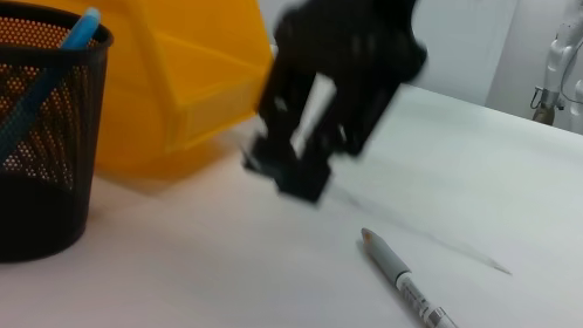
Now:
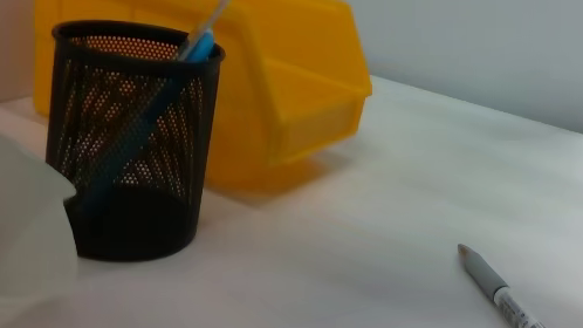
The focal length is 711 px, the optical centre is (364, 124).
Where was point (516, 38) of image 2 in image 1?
[421, 10]
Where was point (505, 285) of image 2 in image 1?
[407, 270]
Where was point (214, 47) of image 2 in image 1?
[100, 31]
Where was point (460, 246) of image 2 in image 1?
[364, 231]
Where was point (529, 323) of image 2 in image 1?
[430, 309]
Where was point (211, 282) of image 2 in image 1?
[102, 282]
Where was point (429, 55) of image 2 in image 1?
hidden
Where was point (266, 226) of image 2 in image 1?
[163, 216]
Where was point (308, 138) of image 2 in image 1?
[208, 122]
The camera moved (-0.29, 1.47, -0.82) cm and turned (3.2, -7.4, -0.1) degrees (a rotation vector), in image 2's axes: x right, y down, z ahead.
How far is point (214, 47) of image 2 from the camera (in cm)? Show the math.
Same point in image 1: (100, 31)
Lens distortion: small
With the camera's turn undone = (100, 31) rotated by (-3.2, 7.4, 0.1) degrees = (202, 74)
Disparity in y = 74 − 47 = 27 px
Pixels from centre = 74 − 124 = -50 px
Depth = (focal length × move down − pixels from centre × move ahead) ÷ disparity = (711 × 1.47 − (-50) × (-0.82)) ÷ 27 = (1045.17 − 41) ÷ 27 = 1004.17 ÷ 27 = 37.2 cm
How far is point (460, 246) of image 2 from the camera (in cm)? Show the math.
Same point in image 1: (364, 231)
Lens distortion: small
With the camera's turn undone = (364, 231) rotated by (-3.2, 7.4, 0.1) degrees = (457, 273)
Disparity in y = 273 − 246 = 27 px
Pixels from centre = 273 − 124 = 149 px
Depth = (focal length × move down − pixels from centre × move ahead) ÷ disparity = (711 × 1.47 − 149 × (-0.82)) ÷ 27 = (1045.17 − (-122.18)) ÷ 27 = 1167.35 ÷ 27 = 43.2 cm
